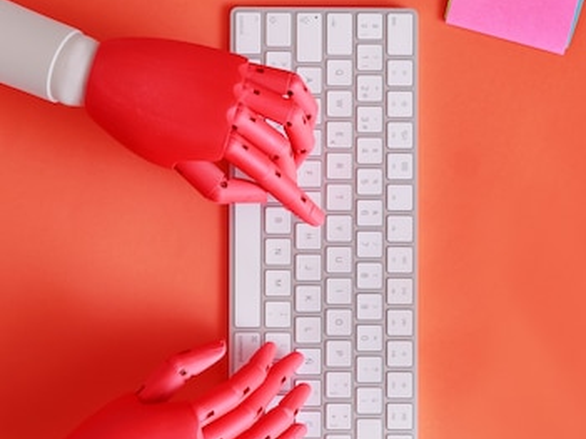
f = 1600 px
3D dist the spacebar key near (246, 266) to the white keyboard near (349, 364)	9cm
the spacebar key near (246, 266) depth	97cm
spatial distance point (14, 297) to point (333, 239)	20cm
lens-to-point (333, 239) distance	98cm
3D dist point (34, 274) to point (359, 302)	20cm
